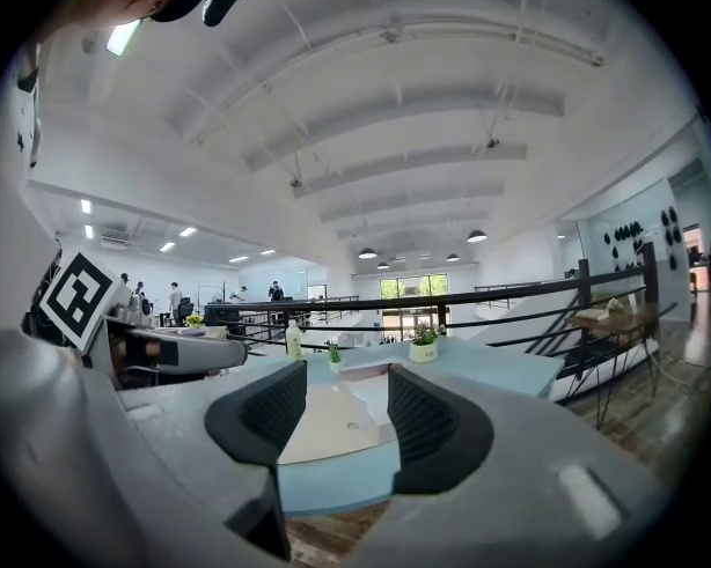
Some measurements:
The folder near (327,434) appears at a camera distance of 33.3 centimeters.
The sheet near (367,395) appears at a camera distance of 49.7 centimeters.
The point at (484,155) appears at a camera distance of 265.3 centimeters.
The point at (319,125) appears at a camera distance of 214.6 centimeters.
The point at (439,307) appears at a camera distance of 127.4 centimeters.
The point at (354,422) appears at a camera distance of 37.1 centimeters.
